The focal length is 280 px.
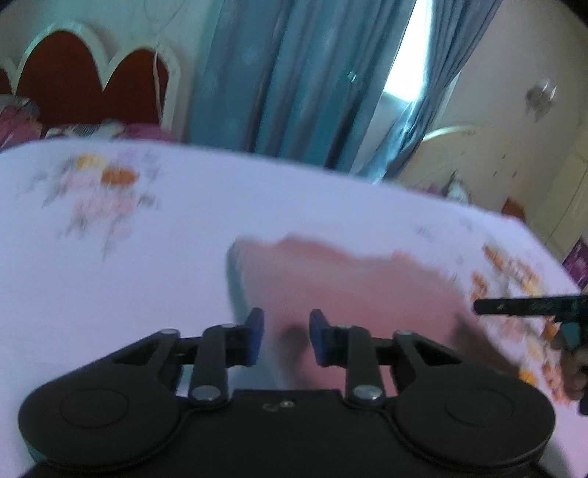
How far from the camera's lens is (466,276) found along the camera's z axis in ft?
1.275

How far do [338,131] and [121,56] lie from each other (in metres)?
1.131

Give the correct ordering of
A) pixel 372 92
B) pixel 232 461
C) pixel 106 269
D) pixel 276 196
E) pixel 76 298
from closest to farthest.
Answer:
pixel 232 461
pixel 76 298
pixel 106 269
pixel 276 196
pixel 372 92

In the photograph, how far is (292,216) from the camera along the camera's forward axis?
36.2cm

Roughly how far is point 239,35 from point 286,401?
50.68 inches

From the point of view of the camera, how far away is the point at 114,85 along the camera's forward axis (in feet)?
2.979

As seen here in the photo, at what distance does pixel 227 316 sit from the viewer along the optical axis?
215mm

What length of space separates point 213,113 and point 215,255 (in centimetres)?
108.8

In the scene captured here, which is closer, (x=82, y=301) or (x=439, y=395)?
(x=439, y=395)

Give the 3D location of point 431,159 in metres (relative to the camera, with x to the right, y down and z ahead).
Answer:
(0.893, -0.567, 1.439)

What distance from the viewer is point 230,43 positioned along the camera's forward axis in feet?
2.978

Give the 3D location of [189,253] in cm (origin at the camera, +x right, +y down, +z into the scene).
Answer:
(-9.4, 0.1, 25.6)

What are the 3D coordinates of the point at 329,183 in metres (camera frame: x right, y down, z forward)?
(0.079, -0.127, 0.487)

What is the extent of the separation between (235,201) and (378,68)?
45.83 inches

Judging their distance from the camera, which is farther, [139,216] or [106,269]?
[139,216]

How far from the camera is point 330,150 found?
1.309m

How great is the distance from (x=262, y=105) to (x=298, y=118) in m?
0.180

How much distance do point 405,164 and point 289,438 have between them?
1.582m

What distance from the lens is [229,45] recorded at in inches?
36.01

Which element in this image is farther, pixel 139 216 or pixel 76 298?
pixel 139 216

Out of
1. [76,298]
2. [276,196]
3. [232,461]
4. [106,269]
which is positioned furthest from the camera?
[276,196]

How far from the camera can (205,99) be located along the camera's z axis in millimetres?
1061

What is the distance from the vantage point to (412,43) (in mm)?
995
